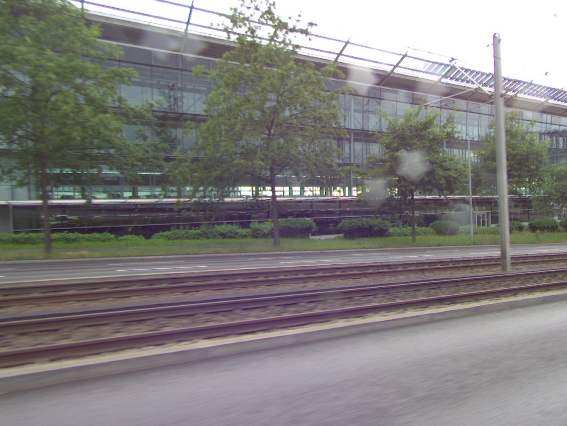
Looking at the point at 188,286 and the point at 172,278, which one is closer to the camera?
the point at 188,286

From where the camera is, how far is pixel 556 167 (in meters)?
40.8

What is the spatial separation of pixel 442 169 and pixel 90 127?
22014 millimetres

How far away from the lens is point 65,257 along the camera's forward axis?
726 inches

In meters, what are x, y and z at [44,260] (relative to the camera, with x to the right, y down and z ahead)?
(-10.19, 1.95, 17.39)

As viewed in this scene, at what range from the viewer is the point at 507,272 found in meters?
10.9

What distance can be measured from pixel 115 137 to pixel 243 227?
1289 centimetres

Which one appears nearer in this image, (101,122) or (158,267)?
(158,267)

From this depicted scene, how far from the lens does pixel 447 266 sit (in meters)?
12.7

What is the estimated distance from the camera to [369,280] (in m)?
9.54

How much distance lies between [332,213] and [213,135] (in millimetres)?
24437

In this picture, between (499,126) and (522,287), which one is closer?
(522,287)

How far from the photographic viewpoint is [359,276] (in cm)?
1039

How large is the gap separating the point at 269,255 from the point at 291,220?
13.3m

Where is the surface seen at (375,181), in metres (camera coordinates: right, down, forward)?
(7.68, -2.55, 32.65)

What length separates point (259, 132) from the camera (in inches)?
808

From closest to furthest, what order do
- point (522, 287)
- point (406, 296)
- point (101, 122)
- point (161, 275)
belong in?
point (406, 296) < point (522, 287) < point (161, 275) < point (101, 122)

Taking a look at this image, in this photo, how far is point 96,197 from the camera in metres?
30.5

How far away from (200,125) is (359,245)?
12.5 meters

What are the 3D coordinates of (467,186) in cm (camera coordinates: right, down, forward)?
(1600, -221, 3359)

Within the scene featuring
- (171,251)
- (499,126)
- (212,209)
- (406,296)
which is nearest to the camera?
(406,296)

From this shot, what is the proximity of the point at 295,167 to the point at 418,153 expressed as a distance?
10.8 metres

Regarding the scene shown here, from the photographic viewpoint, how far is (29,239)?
81.5ft
